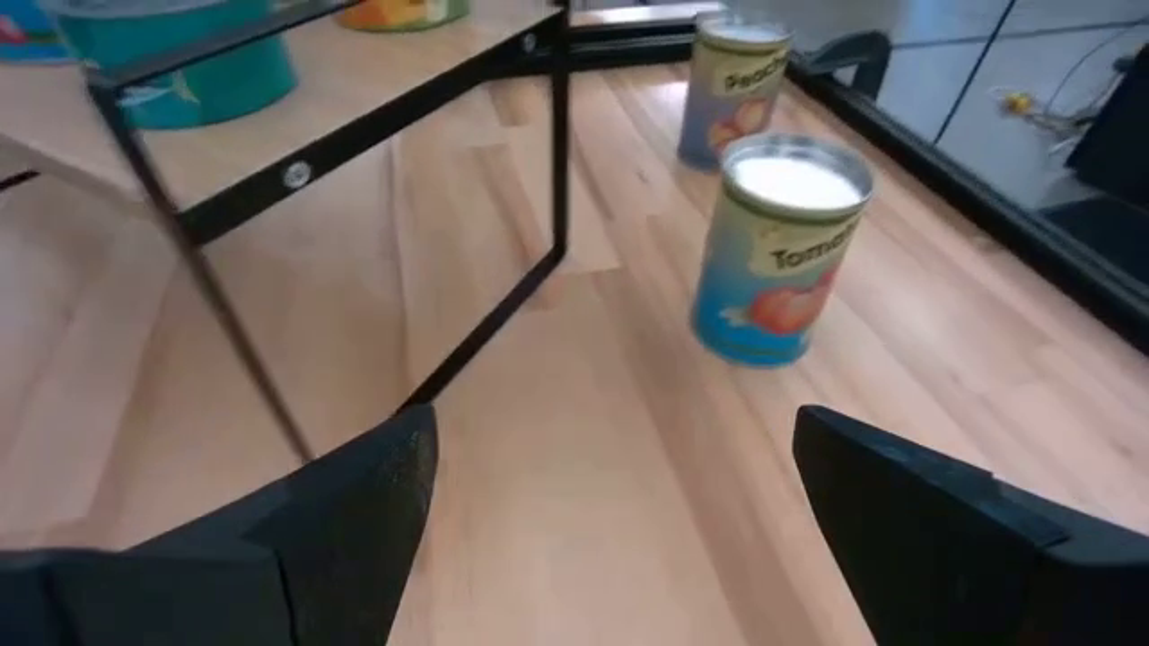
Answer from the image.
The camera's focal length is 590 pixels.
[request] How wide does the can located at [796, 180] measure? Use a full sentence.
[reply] For the can located at [796, 180], the width is 6.1 centimeters.
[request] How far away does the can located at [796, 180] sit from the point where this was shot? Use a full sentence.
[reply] The can located at [796, 180] sits 26.2 centimeters from the camera.
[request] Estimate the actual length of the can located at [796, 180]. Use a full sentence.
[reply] The length of the can located at [796, 180] is about 11.5 centimeters.
